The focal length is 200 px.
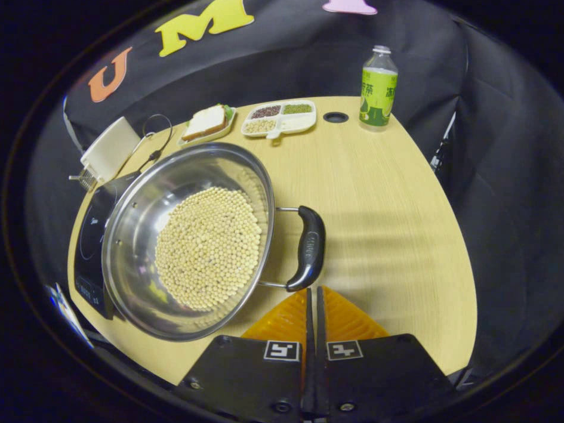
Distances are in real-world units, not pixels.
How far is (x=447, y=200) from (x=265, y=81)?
655 mm

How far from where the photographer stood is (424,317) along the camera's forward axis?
13.5cm

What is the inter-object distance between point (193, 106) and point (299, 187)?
62.9 cm

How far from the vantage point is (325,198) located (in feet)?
0.837

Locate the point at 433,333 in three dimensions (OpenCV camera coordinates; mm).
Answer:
(160, 156, 119)

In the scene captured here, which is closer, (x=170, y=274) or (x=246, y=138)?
(x=170, y=274)

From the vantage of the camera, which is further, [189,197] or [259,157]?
[259,157]

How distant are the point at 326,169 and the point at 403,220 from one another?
145 mm

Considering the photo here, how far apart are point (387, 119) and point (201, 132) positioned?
0.404 metres

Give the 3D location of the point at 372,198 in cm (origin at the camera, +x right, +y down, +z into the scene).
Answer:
(12.2, -2.0, 23.8)

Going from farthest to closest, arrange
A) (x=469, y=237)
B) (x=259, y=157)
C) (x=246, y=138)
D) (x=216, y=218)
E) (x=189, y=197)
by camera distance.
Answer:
(x=469, y=237), (x=246, y=138), (x=259, y=157), (x=189, y=197), (x=216, y=218)

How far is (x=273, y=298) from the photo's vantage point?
19.3 cm

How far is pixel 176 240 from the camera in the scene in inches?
9.85

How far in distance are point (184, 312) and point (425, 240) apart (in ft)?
1.044

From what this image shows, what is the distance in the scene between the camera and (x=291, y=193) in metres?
0.274

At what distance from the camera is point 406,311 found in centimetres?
14.7

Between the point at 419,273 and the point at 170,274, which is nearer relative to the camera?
the point at 419,273

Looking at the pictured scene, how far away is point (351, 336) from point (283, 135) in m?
0.387

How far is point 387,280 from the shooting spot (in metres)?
0.175

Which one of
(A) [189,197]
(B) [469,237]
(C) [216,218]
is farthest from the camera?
(B) [469,237]

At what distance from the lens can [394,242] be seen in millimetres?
197

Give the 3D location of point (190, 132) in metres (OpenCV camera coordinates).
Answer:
(-0.232, -0.217, 0.396)

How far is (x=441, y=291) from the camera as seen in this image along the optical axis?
14.5 cm
